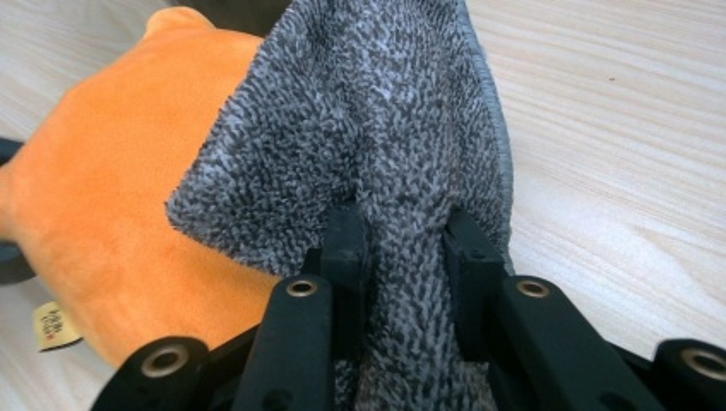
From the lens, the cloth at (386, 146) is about 9.1 cm away.
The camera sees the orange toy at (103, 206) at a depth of 11.4 cm.
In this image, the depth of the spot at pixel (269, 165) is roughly 9.3 cm.
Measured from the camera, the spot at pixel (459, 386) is 7.6 cm away.
